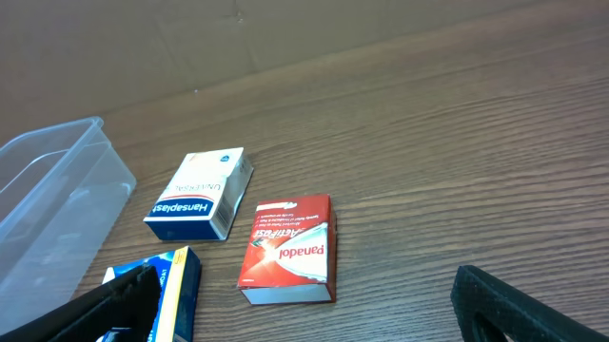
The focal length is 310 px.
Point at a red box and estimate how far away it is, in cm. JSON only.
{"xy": [288, 270], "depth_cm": 23.8}
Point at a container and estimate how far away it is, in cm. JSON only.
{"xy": [67, 177], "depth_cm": 31.1}
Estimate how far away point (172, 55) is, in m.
0.582
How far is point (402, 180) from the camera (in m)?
0.313
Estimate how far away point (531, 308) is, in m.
0.065
